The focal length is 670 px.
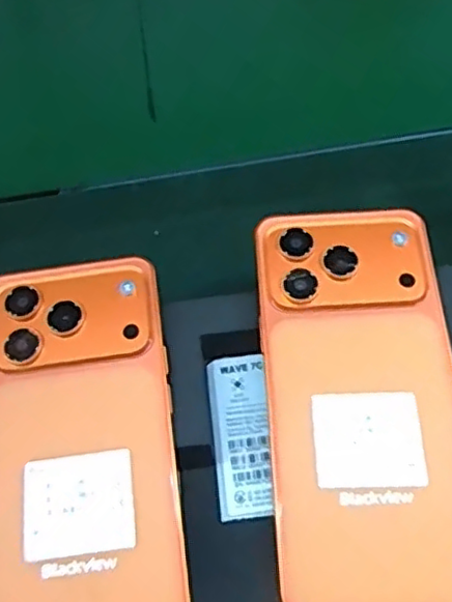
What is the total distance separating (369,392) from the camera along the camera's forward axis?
27.0 cm

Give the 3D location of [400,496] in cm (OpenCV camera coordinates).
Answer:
(6.4, 7.2, 25.3)

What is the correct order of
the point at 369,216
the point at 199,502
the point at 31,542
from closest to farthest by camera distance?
1. the point at 31,542
2. the point at 199,502
3. the point at 369,216

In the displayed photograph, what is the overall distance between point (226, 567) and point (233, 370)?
0.083 m

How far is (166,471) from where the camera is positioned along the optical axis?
256 mm

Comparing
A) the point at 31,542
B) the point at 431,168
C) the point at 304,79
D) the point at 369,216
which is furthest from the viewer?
the point at 304,79

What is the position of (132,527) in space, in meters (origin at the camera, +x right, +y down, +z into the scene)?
(-0.035, 0.083, 0.249)

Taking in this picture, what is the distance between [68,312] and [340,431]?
122mm

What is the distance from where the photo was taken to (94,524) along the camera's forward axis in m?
0.249

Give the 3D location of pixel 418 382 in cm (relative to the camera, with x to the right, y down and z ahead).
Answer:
(7.6, 3.2, 27.0)

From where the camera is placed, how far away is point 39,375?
0.901 feet

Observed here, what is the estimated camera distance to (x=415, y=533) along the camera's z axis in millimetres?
247

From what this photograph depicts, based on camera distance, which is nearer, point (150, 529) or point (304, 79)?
point (150, 529)

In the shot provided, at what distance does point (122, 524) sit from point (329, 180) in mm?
219

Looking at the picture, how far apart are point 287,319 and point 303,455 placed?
5.6 centimetres

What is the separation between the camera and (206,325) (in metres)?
0.292

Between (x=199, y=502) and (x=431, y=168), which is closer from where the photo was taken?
(x=199, y=502)

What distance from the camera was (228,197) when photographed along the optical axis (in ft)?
1.220

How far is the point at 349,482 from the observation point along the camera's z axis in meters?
0.255

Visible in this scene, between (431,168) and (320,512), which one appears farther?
(431,168)

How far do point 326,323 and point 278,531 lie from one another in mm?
84

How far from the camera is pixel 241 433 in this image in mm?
286

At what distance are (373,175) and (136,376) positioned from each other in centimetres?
18.7
